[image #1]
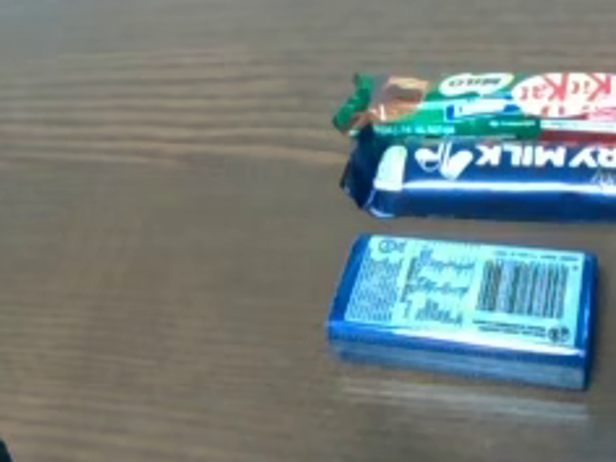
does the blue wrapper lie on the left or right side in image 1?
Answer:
Right.
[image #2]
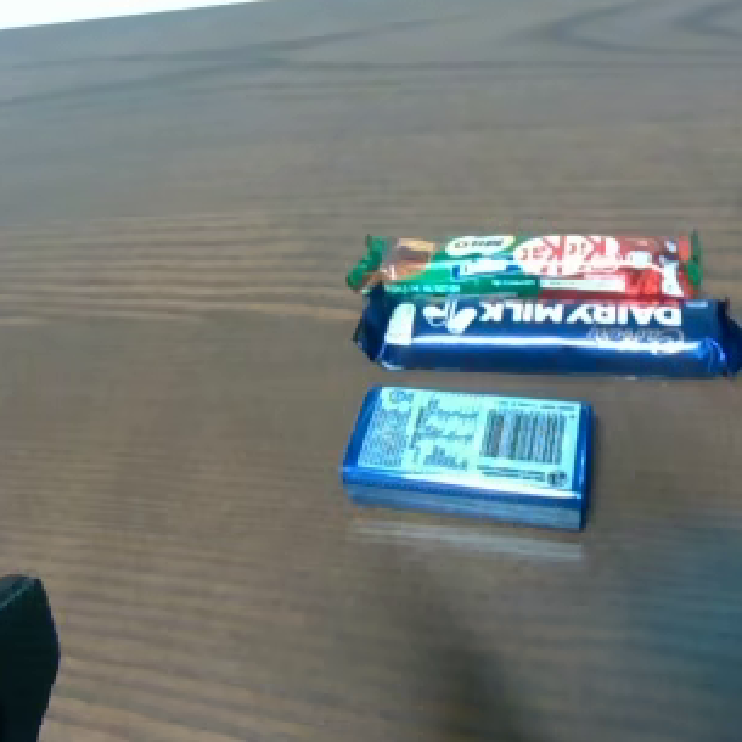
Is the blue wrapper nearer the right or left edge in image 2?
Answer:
Right.
